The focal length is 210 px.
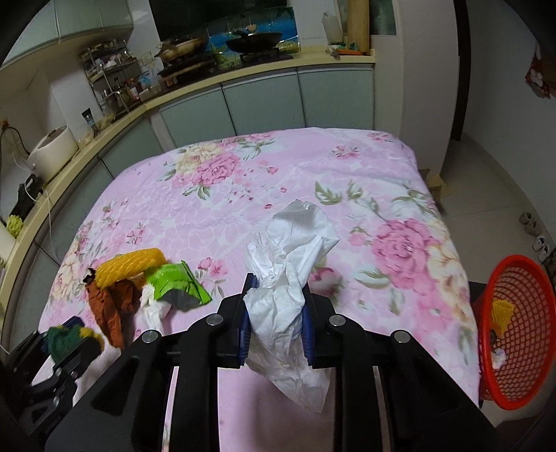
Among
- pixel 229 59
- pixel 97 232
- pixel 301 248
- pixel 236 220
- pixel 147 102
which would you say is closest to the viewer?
pixel 301 248

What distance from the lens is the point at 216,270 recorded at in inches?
8.30

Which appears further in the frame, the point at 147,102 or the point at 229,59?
the point at 229,59

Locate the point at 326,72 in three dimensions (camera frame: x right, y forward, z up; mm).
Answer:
(232, 776, 719)

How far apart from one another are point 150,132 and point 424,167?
1434mm

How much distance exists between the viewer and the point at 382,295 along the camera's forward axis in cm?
15.9

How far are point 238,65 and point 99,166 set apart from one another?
84.3 cm

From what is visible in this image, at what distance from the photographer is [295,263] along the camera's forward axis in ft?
0.333

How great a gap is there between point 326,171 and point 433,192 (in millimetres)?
848

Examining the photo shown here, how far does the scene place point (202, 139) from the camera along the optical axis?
103.0cm

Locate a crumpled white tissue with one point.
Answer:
(288, 250)

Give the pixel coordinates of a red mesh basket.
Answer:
[514,334]

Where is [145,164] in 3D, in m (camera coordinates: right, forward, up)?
(-0.290, 0.398, 0.142)

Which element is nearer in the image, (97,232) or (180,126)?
(97,232)

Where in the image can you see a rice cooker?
(52, 153)

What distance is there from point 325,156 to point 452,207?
1.213 meters

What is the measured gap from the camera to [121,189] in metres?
0.366

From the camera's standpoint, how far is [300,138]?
1.137ft

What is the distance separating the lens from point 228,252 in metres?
0.223

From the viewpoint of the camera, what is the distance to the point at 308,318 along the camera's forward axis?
7.6cm
